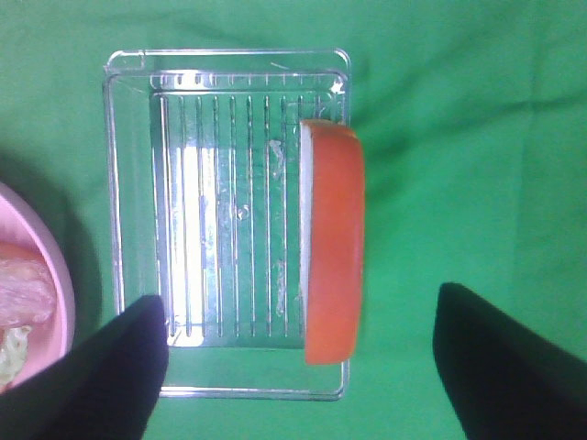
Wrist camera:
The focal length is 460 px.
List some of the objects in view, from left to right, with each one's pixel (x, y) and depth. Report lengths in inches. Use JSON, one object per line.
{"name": "pink bowl", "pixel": [20, 225], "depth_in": 11.7}
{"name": "pink plastic-wrapped item", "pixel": [27, 294], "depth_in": 11.3}
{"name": "clear plastic tray", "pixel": [204, 145], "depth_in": 11.7}

